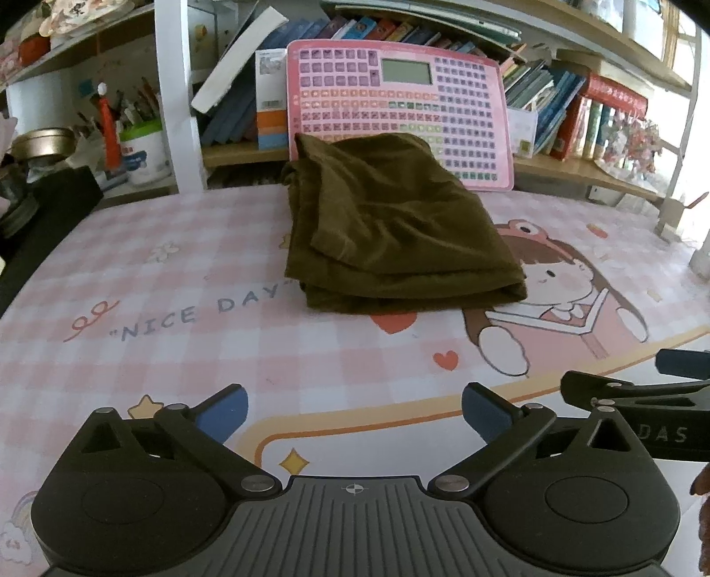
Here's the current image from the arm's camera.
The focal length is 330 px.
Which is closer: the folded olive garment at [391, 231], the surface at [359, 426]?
surface at [359, 426]
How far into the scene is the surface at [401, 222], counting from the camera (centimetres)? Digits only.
23.1
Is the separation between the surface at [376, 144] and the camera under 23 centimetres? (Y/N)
N
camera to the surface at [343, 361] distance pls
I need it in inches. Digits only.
7.8
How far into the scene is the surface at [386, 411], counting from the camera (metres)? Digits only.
0.175
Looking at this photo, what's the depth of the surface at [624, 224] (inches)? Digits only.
16.0
